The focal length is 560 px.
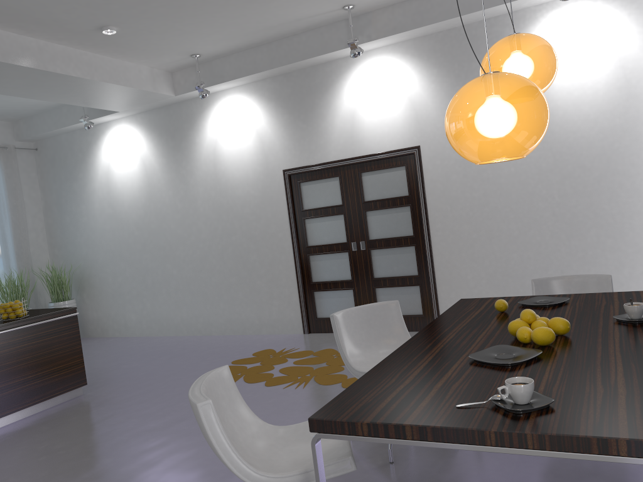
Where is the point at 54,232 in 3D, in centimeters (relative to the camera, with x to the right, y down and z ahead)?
(-427, -14, 893)

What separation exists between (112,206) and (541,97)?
24.6 ft

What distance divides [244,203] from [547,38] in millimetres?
3938

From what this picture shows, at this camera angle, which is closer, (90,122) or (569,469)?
(569,469)

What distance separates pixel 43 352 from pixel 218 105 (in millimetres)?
3736

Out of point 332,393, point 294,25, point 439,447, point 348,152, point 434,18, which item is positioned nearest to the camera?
point 439,447

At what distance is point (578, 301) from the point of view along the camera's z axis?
3.02 m

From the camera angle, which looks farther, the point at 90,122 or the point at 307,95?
the point at 90,122

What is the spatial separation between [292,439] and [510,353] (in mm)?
995

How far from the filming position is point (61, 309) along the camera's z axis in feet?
17.3

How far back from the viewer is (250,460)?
7.10 feet

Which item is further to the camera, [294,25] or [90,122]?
[90,122]

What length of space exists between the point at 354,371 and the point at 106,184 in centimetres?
625

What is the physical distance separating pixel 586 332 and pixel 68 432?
12.6 ft

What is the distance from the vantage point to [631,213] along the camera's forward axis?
520 cm

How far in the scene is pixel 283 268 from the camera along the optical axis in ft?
23.0

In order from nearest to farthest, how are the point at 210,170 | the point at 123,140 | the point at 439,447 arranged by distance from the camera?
1. the point at 439,447
2. the point at 210,170
3. the point at 123,140

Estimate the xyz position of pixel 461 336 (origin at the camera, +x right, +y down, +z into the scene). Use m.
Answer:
(0.65, 0.44, 2.56)

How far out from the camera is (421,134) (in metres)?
6.05

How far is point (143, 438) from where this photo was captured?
399 centimetres

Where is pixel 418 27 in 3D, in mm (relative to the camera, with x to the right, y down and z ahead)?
(985, -2171, 5655)

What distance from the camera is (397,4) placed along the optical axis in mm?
5730

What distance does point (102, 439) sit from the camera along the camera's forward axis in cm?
408
